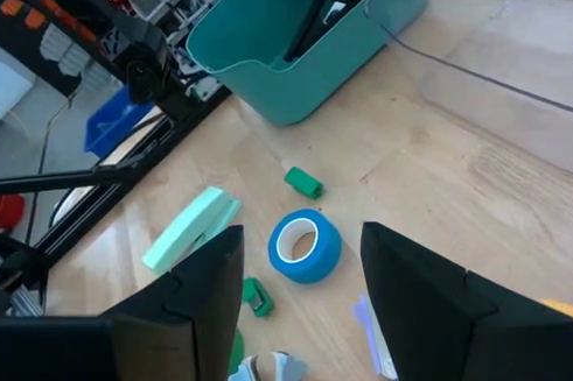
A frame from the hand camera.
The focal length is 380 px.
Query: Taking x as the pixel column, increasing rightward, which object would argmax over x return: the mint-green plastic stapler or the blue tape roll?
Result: the blue tape roll
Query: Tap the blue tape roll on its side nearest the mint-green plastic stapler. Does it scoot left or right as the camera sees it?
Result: right
